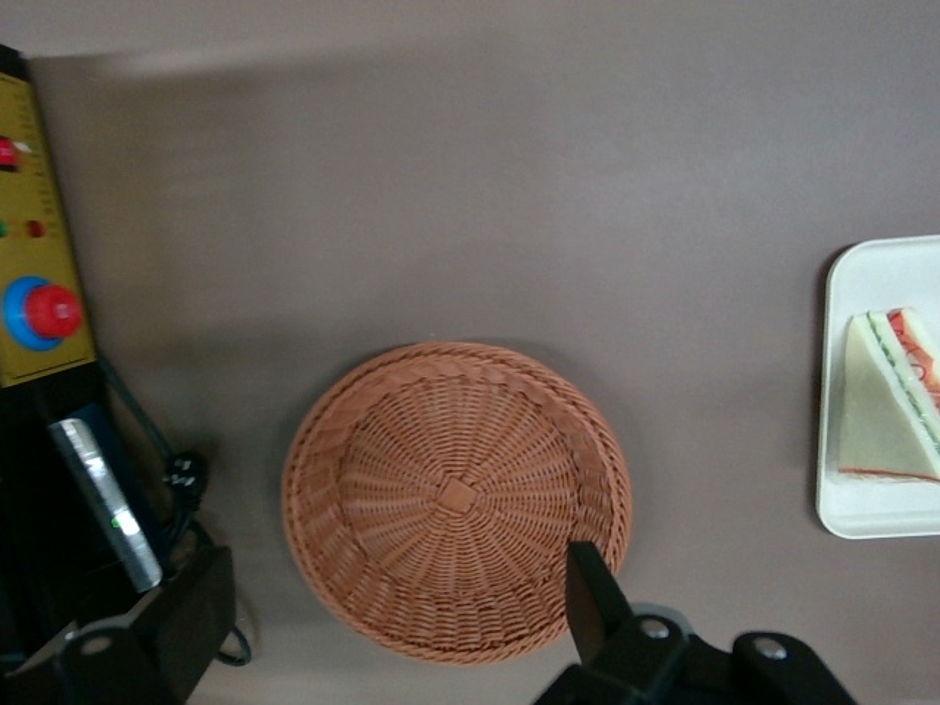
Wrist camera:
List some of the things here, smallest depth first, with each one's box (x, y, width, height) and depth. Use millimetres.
yellow black control box: [0, 73, 94, 315], 434 mm
sandwich: [839, 308, 101, 174], 452 mm
white rectangular plate: [817, 235, 123, 304], 471 mm
round wicker basket: [282, 344, 350, 320], 520 mm

